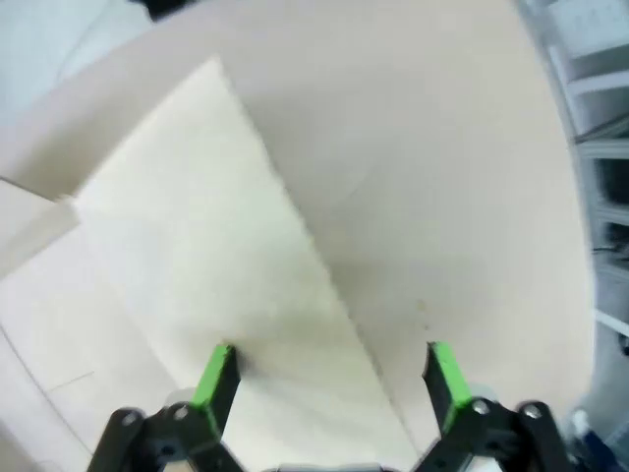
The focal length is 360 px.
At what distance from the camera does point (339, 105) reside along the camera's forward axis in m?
0.26

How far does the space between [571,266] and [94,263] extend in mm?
469

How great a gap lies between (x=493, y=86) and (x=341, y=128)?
15.0cm

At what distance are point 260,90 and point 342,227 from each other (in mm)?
124

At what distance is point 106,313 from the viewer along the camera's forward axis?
26.6cm

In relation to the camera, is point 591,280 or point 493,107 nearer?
point 493,107

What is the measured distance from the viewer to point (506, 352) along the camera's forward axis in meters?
0.33

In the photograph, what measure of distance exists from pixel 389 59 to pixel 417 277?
18.4 centimetres

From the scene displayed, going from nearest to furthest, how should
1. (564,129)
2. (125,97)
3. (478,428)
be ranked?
(478,428)
(125,97)
(564,129)

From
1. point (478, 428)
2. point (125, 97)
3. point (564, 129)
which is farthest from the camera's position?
point (564, 129)

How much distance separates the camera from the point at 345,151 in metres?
0.27

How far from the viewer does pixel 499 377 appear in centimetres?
33.3

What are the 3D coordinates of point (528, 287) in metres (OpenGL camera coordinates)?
(0.215, -0.043, -0.313)

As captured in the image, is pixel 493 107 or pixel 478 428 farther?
pixel 493 107

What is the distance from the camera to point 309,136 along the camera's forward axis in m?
0.26

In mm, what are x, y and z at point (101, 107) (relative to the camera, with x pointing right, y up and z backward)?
(-172, 111, -234)

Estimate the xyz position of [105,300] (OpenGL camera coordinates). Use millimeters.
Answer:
(-179, -47, -264)

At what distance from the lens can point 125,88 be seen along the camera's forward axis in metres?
0.23

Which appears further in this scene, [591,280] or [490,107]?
[591,280]

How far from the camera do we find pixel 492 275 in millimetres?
304

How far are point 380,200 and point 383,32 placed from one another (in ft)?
0.46

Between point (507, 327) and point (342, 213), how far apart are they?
0.692 feet

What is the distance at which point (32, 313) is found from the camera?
0.845 ft
